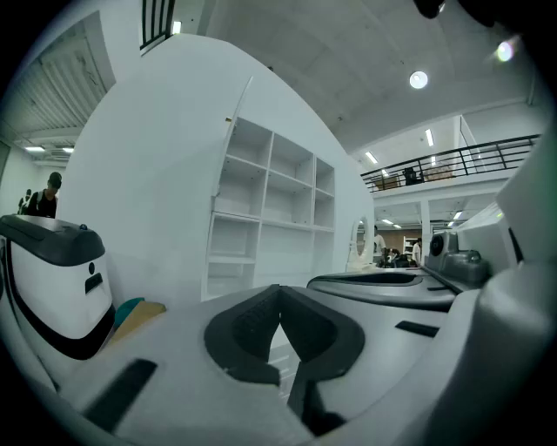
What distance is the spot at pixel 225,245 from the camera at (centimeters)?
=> 85.5 cm.
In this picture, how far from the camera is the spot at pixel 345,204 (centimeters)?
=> 162.4 cm.
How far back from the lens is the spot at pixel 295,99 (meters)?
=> 1.323 m.
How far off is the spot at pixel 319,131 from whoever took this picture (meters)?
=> 1.503 m.
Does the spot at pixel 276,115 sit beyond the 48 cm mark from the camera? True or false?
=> True.
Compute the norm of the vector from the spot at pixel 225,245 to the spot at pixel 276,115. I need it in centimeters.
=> 131.6 cm.
